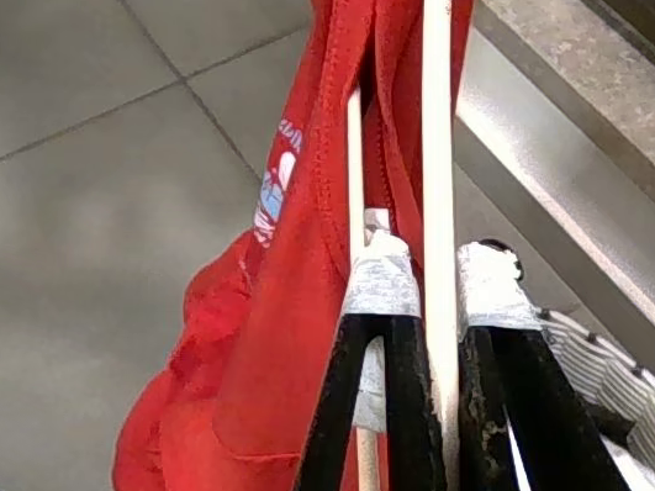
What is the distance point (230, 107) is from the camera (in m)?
1.194

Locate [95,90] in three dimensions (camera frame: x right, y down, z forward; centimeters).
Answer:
(-33.8, -22.6, 119.8)

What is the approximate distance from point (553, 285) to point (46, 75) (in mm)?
789

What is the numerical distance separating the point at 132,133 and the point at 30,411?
1.401 ft

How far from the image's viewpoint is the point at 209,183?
3.665 ft

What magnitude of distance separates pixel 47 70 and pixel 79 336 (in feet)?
1.480

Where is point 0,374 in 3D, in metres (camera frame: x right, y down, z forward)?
(-0.382, 0.151, 0.943)

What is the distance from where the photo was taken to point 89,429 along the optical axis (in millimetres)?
910

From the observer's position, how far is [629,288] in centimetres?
91.4

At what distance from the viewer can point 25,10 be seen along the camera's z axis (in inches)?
50.31

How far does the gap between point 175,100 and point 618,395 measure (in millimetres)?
820

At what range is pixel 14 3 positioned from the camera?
128.6 centimetres

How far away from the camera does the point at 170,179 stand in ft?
3.663

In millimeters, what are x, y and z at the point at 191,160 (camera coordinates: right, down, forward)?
(-189, -118, 1138)

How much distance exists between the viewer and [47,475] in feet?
2.887

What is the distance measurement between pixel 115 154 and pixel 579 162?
62.8 cm

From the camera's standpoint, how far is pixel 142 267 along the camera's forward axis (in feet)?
3.400

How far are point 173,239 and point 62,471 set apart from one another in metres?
0.327
